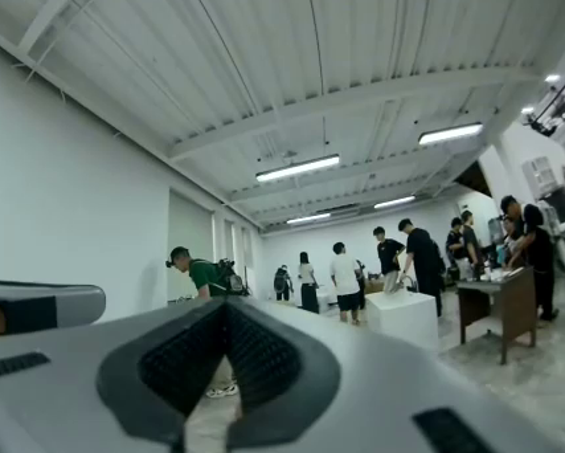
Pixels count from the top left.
am i right that point [373, 88] is further from camera than point [130, 292] yes
What's the distance from my viewpoint to point [50, 174]? No need to be exact. Don't use digits. eighty centimetres
How much more depth does point [114, 311] have than point [181, 20]? No need to be exact. Don't use digits. forty-eight centimetres
Camera-to-point [402, 131] range? No need to be exact. Don't use digits. two hundred seventy-four centimetres
How far away from the viewer does point [188, 187] sit? No need to be exact. Don't use digits. two hundred seventy-five centimetres
I want to know how far point [402, 131] is from point [181, 20]. No need to be exact. Don't use digits. three hundred thirteen centimetres
